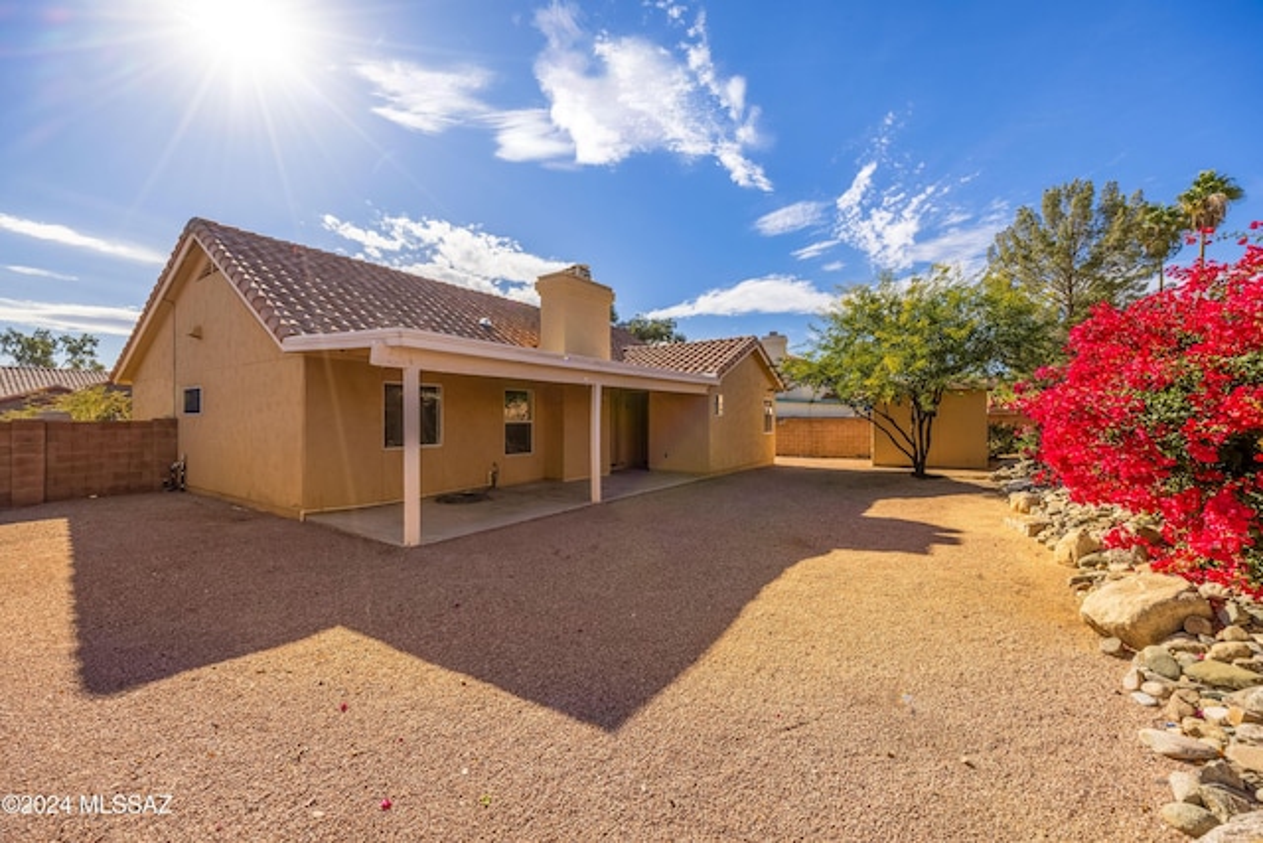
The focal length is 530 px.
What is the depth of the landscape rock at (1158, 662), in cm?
370.5
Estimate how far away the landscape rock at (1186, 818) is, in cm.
232.5
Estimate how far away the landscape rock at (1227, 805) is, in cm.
237.3
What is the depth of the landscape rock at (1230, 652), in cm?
361.5
